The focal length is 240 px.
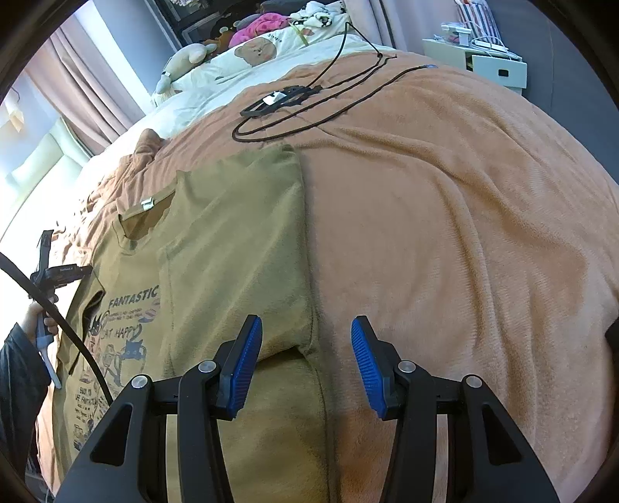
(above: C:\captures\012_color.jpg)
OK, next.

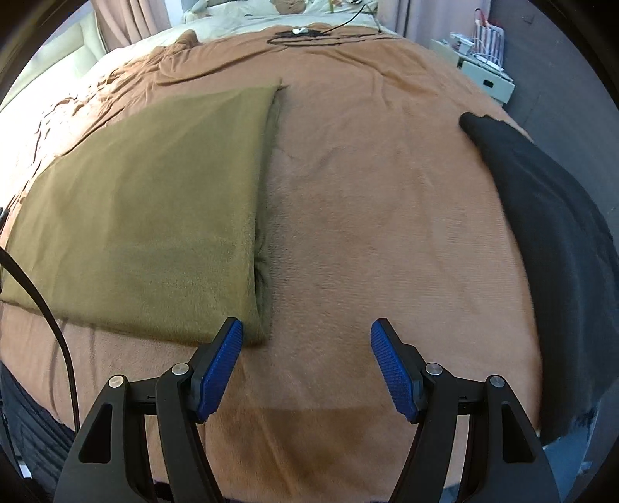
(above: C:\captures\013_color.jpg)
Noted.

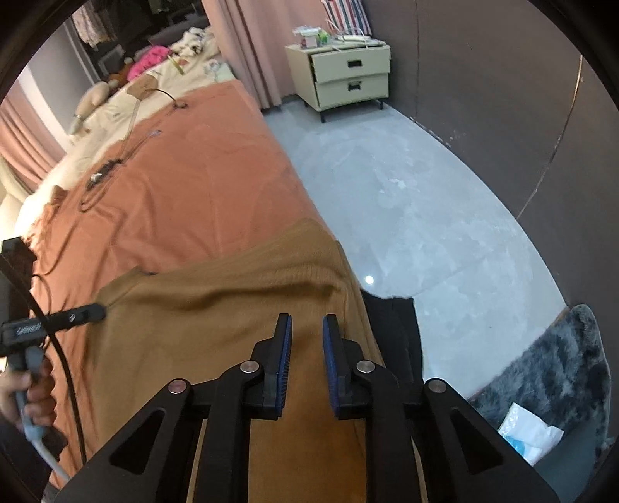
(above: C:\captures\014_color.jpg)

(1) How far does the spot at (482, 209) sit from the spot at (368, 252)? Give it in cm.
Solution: 53.7cm
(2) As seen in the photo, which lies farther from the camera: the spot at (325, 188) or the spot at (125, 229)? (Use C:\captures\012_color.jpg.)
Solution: the spot at (125, 229)
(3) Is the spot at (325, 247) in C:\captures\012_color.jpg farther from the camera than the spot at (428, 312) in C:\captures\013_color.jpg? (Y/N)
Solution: Y
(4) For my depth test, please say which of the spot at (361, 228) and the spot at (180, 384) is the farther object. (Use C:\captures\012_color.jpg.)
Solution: the spot at (361, 228)
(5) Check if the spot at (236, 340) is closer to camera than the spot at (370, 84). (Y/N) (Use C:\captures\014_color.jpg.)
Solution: Y
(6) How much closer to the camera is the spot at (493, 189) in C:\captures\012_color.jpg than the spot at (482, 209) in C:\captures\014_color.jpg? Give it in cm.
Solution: 65.4cm
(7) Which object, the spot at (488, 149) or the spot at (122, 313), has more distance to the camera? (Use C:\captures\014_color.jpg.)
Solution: the spot at (488, 149)
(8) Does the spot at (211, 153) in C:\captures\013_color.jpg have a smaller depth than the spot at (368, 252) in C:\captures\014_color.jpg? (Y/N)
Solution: Y
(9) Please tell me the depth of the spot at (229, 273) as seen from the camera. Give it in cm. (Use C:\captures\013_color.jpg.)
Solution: 14.6cm
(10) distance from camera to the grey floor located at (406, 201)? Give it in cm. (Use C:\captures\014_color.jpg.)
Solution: 87.1cm
